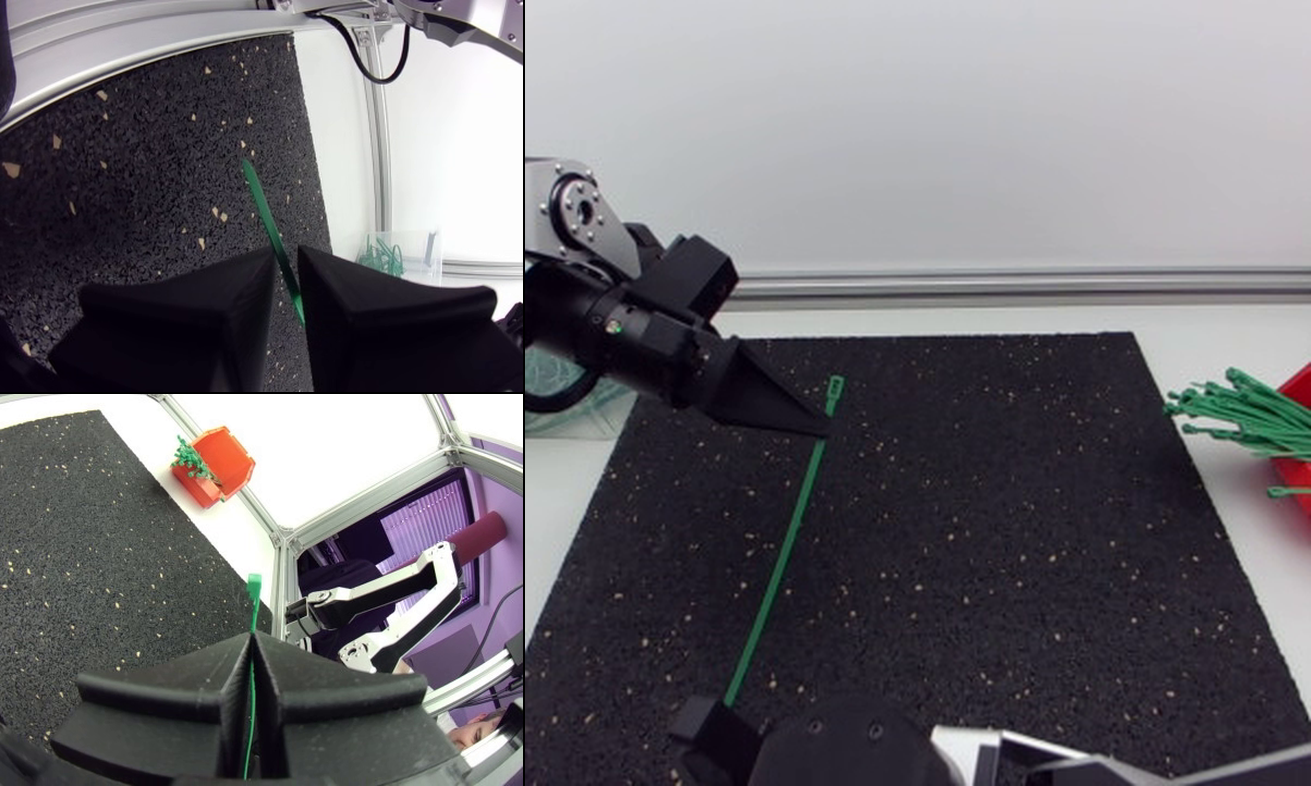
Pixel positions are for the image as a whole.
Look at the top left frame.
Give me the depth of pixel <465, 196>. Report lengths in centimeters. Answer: 56.0 cm
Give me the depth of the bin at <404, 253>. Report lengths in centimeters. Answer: 48.9 cm
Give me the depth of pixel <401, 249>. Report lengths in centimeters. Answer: 50.0 cm
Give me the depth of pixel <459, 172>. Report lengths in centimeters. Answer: 54.0 cm
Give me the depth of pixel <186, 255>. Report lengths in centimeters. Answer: 14.1 cm
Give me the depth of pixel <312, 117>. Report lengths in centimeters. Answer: 29.5 cm
